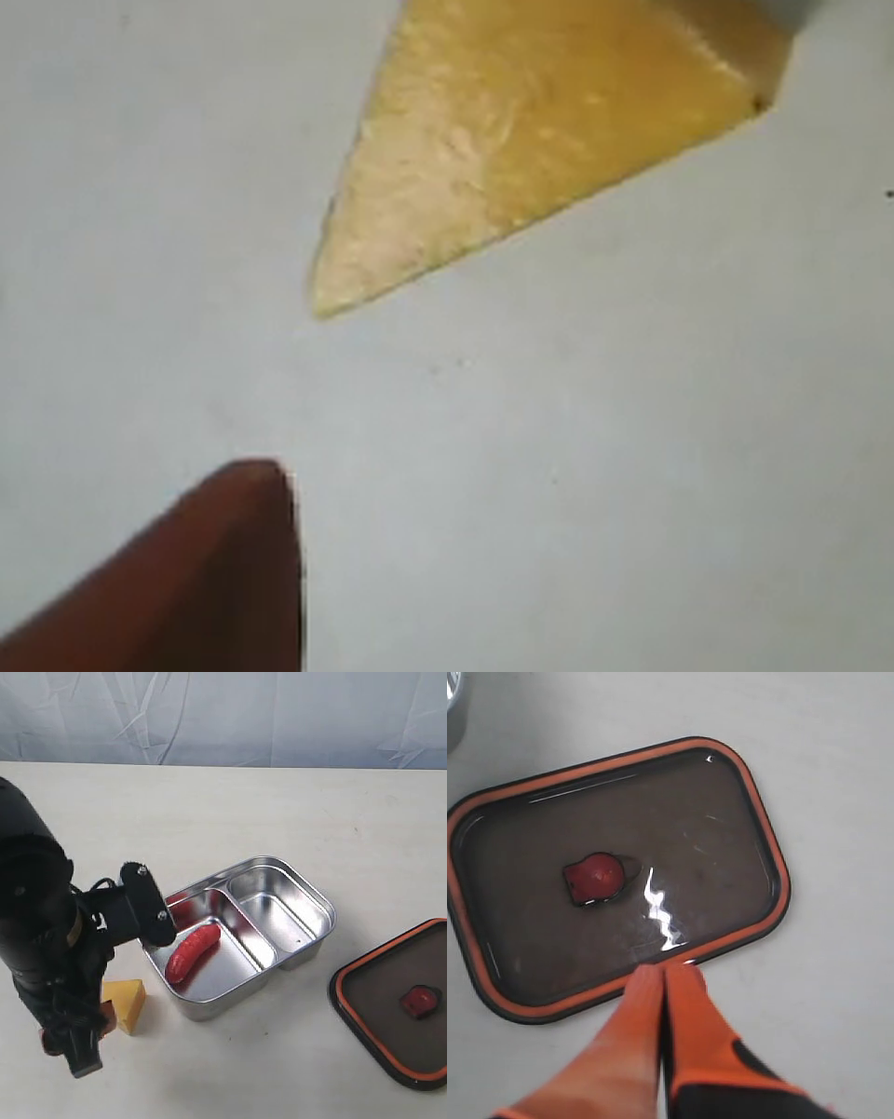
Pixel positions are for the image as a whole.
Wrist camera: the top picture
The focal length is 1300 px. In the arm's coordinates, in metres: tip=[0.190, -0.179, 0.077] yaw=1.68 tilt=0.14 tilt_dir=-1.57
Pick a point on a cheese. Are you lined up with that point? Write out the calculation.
Cheese: pixel (533, 59)
Where the gripper would land: (711, 236)
Gap right in the picture ≈ -0.019 m
Gap up in the picture ≈ 0.034 m
Picture right, in the arm's axes = (cos(yaw), sin(yaw)) = (cos(1.68), sin(1.68)) = (-0.109, 0.994)
Picture up, in the arm's axes = (-sin(yaw), cos(yaw)) = (-0.994, -0.109)
Move = gap right × picture right + gap up × picture up = -0.019 × (-0.109, 0.994) + 0.034 × (-0.994, -0.109) = (-0.032, -0.023) m
Target = tip + move = (0.190, -0.179) + (-0.032, -0.023) = (0.158, -0.202) m
Distance to move = √((-0.032)² + (-0.023)²) = 0.039 m
Lined up (within 0.02 m)? 0.039 ≥ 0.02, so no
